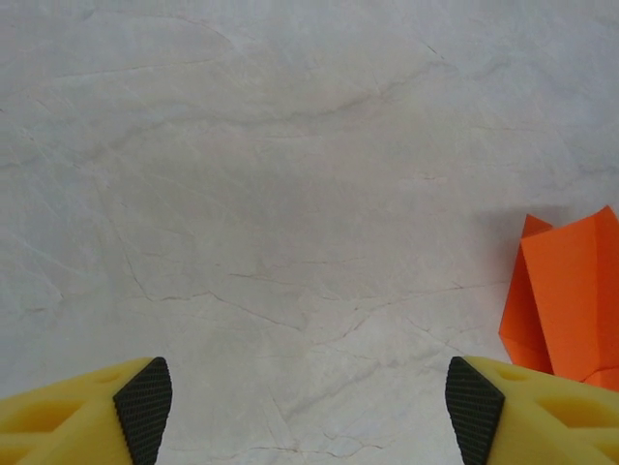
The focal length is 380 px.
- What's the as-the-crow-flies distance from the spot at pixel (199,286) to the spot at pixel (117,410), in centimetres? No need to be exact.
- 16 centimetres or so.
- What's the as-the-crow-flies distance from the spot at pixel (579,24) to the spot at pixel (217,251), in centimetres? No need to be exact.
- 38 centimetres or so.
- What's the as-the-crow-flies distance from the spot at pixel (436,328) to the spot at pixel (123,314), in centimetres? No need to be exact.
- 19 centimetres or so.
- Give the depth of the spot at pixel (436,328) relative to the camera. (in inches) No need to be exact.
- I'd estimate 10 inches.
